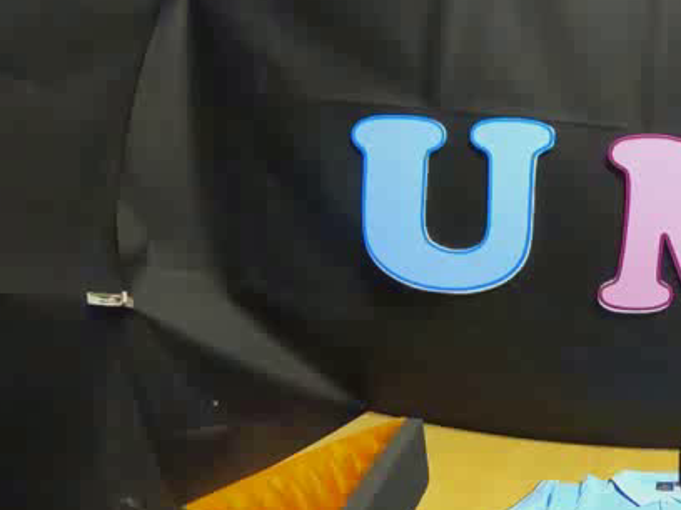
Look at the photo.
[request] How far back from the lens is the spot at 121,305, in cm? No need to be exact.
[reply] About 102 cm.
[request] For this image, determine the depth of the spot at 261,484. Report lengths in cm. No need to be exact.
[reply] About 13 cm.
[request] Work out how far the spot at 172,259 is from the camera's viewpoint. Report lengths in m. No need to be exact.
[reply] About 1.06 m.
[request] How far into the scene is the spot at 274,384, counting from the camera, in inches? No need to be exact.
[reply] About 43 in.
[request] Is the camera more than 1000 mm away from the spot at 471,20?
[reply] Nope.
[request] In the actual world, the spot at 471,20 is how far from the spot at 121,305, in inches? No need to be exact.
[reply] About 35 in.
